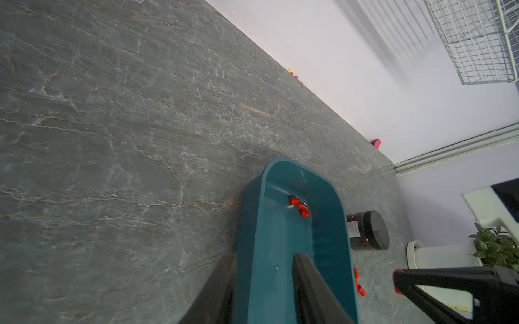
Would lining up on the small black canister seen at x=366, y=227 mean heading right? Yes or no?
yes

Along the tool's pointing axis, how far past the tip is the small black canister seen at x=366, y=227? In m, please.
0.192 m

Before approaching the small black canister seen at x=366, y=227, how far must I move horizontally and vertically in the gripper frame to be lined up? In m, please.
right by 0.200 m; down by 0.176 m

